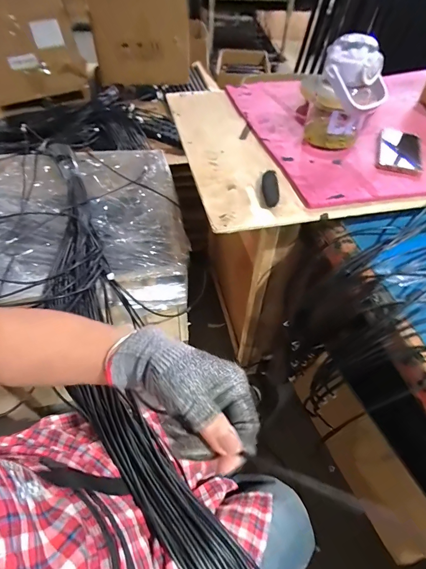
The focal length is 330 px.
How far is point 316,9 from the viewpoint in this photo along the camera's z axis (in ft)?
6.495

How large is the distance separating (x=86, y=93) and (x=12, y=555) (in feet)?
5.054

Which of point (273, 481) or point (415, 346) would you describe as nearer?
point (415, 346)

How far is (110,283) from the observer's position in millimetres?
616

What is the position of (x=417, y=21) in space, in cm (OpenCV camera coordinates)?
(112.0, -143.8, 177.9)

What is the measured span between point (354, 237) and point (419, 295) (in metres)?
0.150

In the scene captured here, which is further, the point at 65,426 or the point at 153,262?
the point at 153,262

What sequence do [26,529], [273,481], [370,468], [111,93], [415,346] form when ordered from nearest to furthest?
[26,529]
[415,346]
[273,481]
[370,468]
[111,93]

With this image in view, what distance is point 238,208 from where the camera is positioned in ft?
1.756

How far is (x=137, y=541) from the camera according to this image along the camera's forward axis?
0.354 m

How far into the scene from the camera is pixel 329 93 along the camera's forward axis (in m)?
0.642

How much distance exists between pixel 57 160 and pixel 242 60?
67.88 inches

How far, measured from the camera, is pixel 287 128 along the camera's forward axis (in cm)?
70.8

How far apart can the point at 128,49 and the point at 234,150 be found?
2.673ft

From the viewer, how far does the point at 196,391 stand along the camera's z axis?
24.4 centimetres

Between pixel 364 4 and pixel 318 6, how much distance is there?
384 mm

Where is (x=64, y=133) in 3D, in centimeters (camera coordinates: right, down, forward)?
(-48.1, -48.7, 105.3)

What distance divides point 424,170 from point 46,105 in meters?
1.323

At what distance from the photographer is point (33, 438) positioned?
1.421ft

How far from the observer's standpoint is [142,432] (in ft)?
1.566

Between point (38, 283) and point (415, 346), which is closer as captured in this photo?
point (415, 346)

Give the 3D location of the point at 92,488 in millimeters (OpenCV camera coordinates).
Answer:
(-138, 234, 374)

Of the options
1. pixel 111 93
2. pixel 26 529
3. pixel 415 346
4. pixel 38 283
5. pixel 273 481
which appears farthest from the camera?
pixel 111 93
